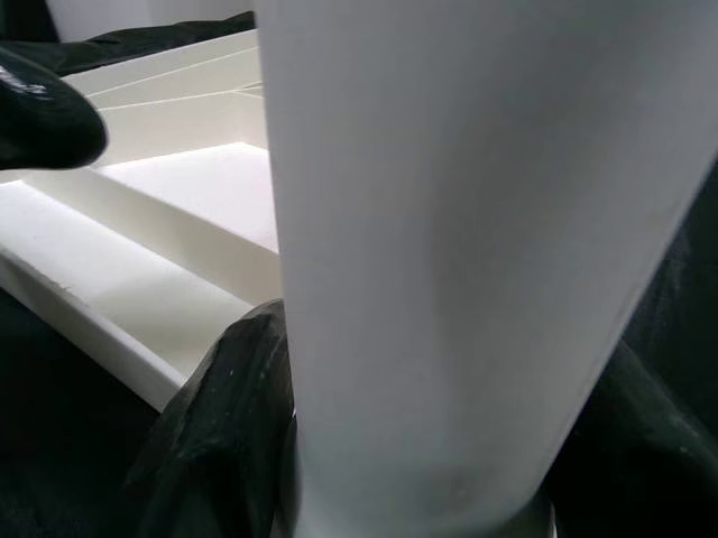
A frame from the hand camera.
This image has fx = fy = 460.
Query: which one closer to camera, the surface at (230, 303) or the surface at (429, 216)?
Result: The surface at (429, 216) is nearer.
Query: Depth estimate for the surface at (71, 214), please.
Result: 23.3 centimetres.
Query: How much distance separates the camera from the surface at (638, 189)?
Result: Estimated at 5.0 centimetres.
